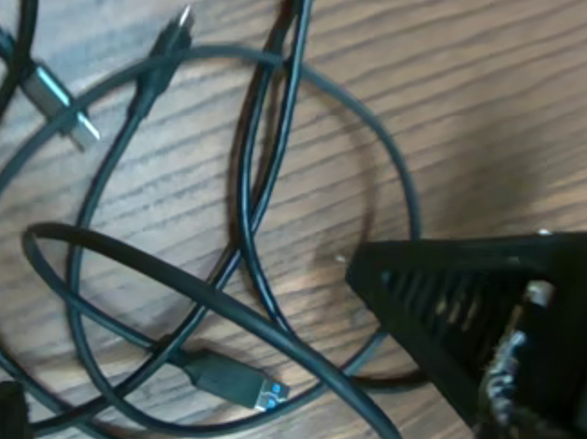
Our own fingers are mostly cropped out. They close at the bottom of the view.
Q: The gripper tips — how far from the small plug at (235, 382), in cm? Round it.
A: 12
